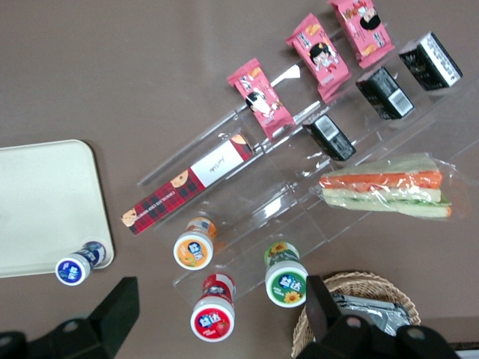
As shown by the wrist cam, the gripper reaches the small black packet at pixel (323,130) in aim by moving up.
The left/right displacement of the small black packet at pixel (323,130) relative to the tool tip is 4.7 in right.
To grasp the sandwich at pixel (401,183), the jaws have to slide right.
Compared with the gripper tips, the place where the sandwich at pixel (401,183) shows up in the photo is higher.
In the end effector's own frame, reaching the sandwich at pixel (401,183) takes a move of 7.3 in right, 1.1 in up and 6.7 in forward.
